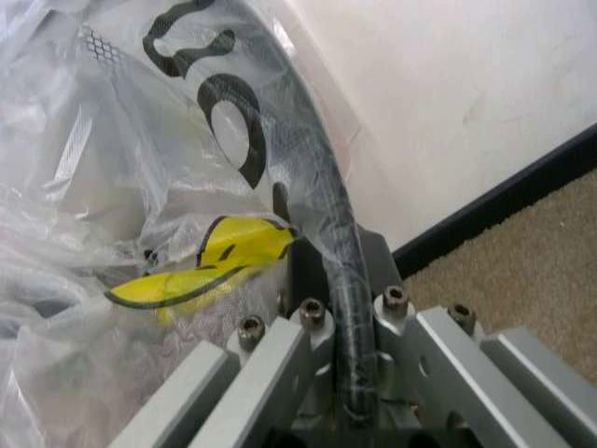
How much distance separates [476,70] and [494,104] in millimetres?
44

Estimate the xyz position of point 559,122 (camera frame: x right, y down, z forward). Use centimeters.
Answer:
(33.3, -9.7, 37.9)

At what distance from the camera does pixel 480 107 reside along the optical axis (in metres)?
0.371

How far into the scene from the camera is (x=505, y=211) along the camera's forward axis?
42.6 centimetres

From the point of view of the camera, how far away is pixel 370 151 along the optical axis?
39.6cm

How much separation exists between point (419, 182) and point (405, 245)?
0.079 meters

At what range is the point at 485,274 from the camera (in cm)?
41.7

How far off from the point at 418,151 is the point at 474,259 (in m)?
0.151

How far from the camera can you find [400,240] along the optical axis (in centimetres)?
45.4

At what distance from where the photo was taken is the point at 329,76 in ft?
1.164

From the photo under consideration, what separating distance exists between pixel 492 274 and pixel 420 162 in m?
0.154

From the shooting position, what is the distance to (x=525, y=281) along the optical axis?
1.267ft

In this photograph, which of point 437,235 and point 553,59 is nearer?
point 553,59

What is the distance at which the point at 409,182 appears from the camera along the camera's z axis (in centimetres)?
41.4

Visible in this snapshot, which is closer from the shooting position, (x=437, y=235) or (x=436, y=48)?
(x=436, y=48)

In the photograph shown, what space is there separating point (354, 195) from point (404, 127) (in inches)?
3.62

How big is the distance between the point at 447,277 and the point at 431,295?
30 millimetres

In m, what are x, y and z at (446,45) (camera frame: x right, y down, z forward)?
(0.171, -0.153, 0.341)

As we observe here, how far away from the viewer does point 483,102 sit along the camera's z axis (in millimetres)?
368

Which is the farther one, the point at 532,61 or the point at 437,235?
the point at 437,235

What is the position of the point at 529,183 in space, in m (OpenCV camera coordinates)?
(0.316, -0.043, 0.406)
